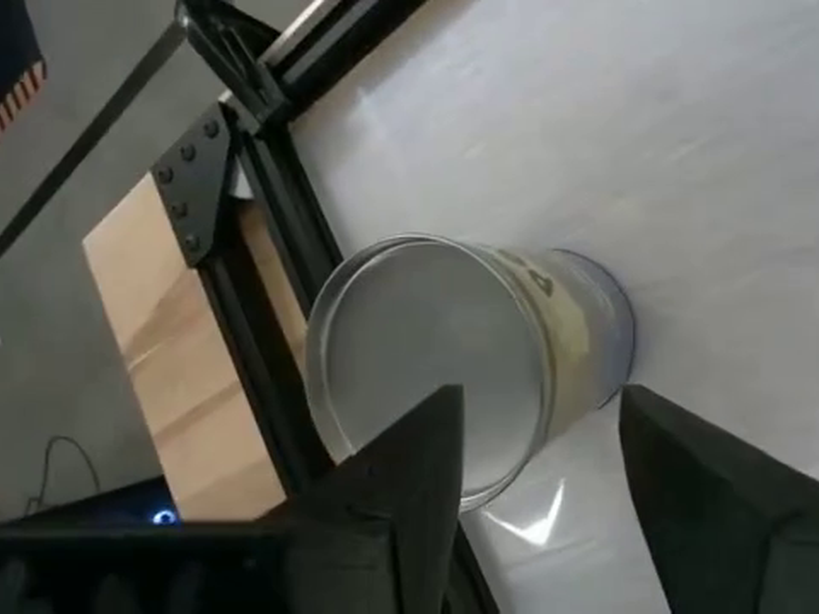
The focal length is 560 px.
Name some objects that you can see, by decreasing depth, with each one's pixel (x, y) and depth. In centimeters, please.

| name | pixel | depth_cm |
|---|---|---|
| wooden board | [214, 459] | 29.6 |
| black metal frame | [195, 174] | 26.8 |
| cylindrical metal can | [536, 343] | 11.4 |

